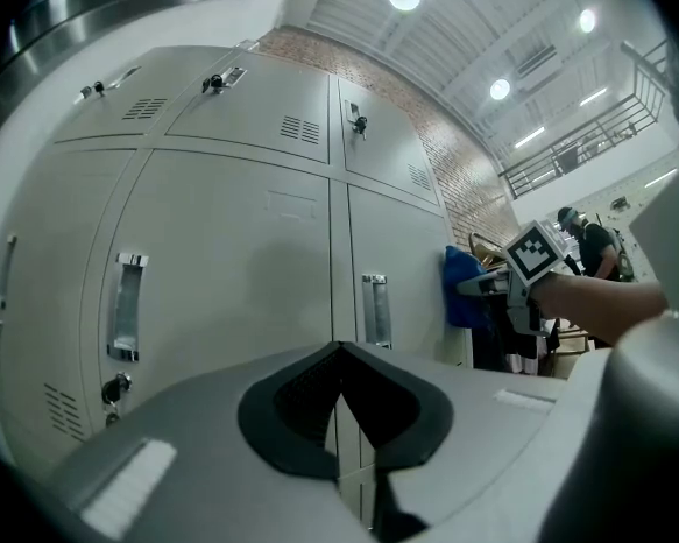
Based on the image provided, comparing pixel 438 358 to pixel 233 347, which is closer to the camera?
pixel 233 347

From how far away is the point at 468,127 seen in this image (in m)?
2.914

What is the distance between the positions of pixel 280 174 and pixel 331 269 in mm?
150

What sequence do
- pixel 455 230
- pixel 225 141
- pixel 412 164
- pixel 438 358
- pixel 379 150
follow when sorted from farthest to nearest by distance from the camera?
pixel 455 230, pixel 412 164, pixel 379 150, pixel 438 358, pixel 225 141

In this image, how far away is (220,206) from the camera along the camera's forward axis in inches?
6.81

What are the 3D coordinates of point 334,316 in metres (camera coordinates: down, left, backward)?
(0.053, 0.006, -0.205)

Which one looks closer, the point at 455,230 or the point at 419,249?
the point at 419,249

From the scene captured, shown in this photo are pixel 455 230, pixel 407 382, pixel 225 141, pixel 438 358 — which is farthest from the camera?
pixel 455 230

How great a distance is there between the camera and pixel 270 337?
17.1cm

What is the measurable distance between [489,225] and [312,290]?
2730mm

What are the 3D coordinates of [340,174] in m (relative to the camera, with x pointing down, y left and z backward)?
(-0.158, -0.002, -0.260)

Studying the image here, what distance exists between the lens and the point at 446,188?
58.36 inches

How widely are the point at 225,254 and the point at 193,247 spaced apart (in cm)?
3.6

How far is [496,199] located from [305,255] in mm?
4015

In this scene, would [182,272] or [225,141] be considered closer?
[182,272]

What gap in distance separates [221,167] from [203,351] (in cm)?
21.7

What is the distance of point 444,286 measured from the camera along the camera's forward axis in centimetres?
30.6

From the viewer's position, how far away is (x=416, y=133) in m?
0.450

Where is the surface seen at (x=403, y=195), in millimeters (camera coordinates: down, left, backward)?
(-151, -128, -319)

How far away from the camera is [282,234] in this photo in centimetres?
19.9

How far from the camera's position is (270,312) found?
17.6cm

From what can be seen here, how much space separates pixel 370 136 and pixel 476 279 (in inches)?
14.30

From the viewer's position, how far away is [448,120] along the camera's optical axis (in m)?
2.621
